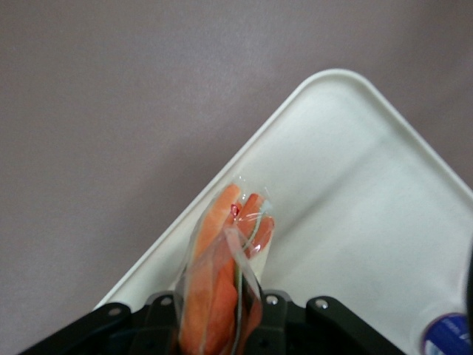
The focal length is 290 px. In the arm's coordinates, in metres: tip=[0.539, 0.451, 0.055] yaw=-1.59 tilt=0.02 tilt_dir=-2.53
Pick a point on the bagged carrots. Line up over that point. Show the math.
Bagged carrots: at (225, 277)
Spot straight below the gripper: (221, 275)
Error right in the image ≈ 0.004 m
Error up in the image ≈ 0.018 m
Image right, in the arm's axes = (cos(yaw), sin(yaw)) = (cos(-1.59), sin(-1.59)) = (-0.019, -1.000)
Image up, in the arm's axes = (-sin(yaw), cos(yaw)) = (1.000, -0.019)
Move = error right × image right + error up × image up = 0.004 × (-0.019, -1.000) + 0.018 × (1.000, -0.019) = (0.018, -0.004) m
New position = tip + move = (0.539, 0.451) + (0.018, -0.004) = (0.557, 0.447) m
Length of the move = √(0.018² + (-0.004)²) = 0.018 m
Lined up to begin with (within 0.02 m)? 0.018 < 0.02, so yes
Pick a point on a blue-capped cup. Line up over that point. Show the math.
Blue-capped cup: at (447, 332)
Spot straight below the gripper: (221, 275)
Error right in the image ≈ 0.166 m
Error up in the image ≈ -0.075 m
Image right, in the arm's axes = (cos(yaw), sin(yaw)) = (cos(-1.59), sin(-1.59)) = (-0.019, -1.000)
Image up, in the arm's axes = (-sin(yaw), cos(yaw)) = (1.000, -0.019)
Move = error right × image right + error up × image up = 0.166 × (-0.019, -1.000) + (-0.075) × (1.000, -0.019) = (-0.078, -0.165) m
New position = tip + move = (0.539, 0.451) + (-0.078, -0.165) = (0.461, 0.286) m
Length of the move = √((-0.078)² + (-0.165)²) = 0.183 m
Lined up to begin with (within 0.02 m)? 0.183 ≥ 0.02, so no
